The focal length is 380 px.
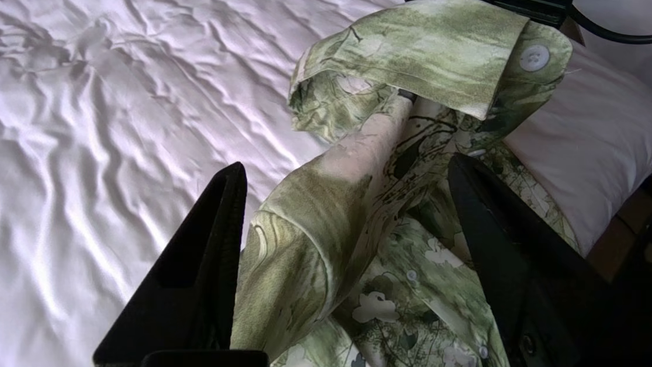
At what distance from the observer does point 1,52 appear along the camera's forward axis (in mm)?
531

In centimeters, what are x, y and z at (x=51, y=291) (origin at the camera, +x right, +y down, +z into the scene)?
(-30.1, 11.8, 39.9)

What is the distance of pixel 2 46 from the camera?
0.537m

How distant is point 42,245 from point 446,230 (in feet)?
1.574

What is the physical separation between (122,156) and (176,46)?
0.666ft

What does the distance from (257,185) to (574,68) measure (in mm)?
542

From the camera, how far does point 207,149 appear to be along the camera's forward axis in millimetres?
502

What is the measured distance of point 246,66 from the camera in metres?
0.568

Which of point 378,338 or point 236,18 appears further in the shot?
point 236,18

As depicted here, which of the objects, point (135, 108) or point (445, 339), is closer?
point (445, 339)

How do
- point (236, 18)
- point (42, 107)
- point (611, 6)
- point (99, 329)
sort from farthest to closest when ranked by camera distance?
1. point (611, 6)
2. point (236, 18)
3. point (42, 107)
4. point (99, 329)

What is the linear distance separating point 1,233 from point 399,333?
471 mm

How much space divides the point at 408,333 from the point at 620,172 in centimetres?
41.8

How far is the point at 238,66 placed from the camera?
566 mm

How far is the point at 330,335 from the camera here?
1.229ft

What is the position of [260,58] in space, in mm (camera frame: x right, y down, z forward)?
(-101, -191, 578)

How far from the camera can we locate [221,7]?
24.18 inches

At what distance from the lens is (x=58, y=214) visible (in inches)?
17.39

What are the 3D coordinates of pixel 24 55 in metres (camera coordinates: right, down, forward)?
(-0.441, -0.188, 0.534)

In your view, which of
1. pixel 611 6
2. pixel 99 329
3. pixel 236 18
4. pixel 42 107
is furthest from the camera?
pixel 611 6

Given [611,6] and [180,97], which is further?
[611,6]

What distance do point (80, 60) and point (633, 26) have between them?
1.249 m

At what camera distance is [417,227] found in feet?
1.449
